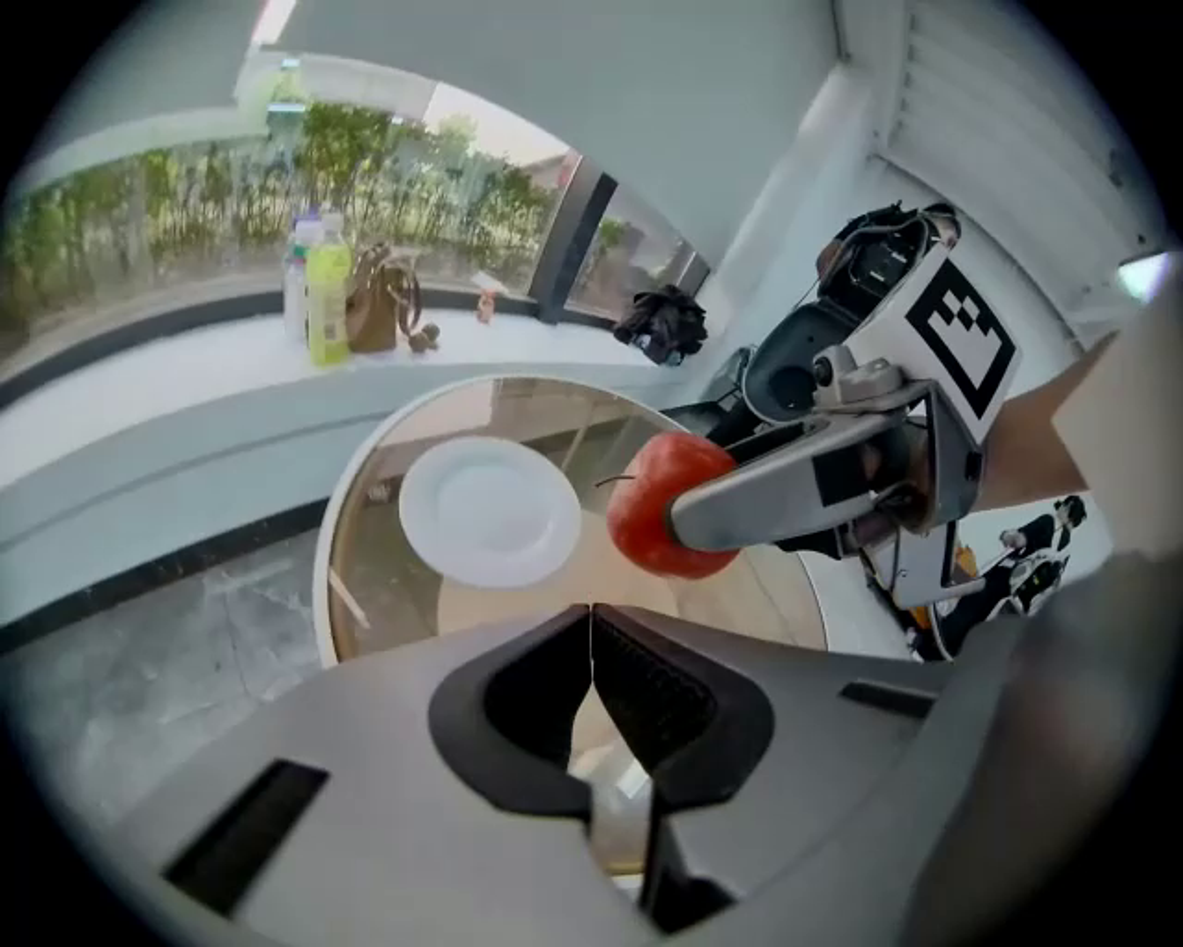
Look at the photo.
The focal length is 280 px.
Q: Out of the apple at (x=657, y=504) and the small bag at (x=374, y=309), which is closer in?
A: That's the apple.
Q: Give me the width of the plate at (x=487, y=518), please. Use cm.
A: About 15.2 cm.
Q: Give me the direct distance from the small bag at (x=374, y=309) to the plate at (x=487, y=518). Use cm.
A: Around 43.8 cm.
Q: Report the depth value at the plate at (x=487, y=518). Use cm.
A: 21.8 cm, roughly.
